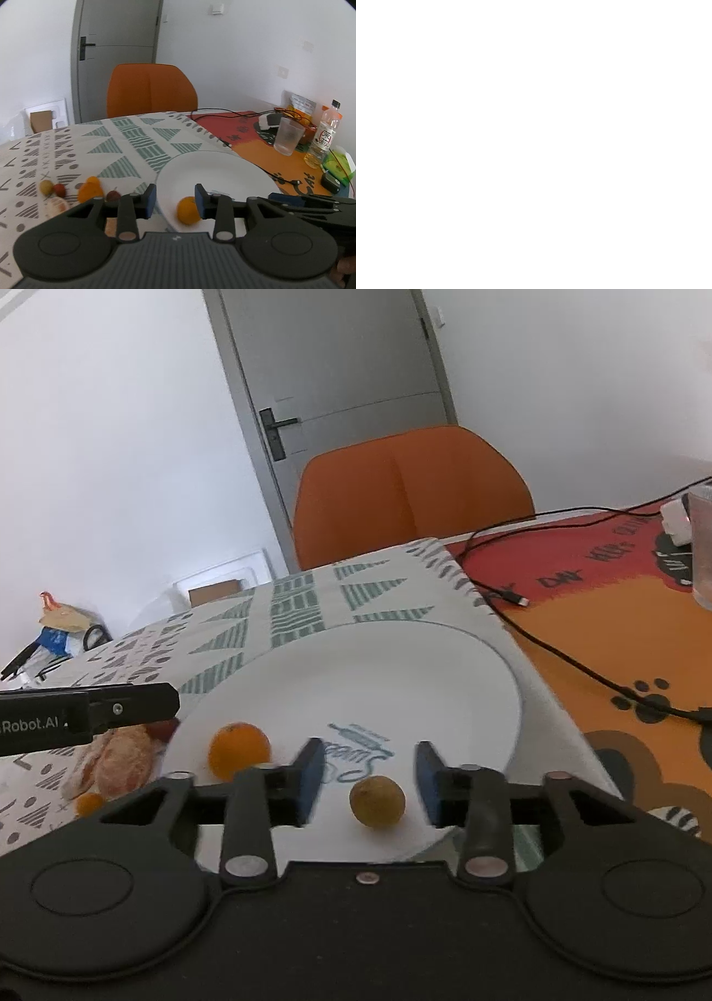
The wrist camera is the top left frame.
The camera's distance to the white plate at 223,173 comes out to 30.2 cm.
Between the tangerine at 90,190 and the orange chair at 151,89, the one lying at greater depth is the orange chair.
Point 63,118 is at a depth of 133.4 cm.
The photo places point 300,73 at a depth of 55.1 cm.
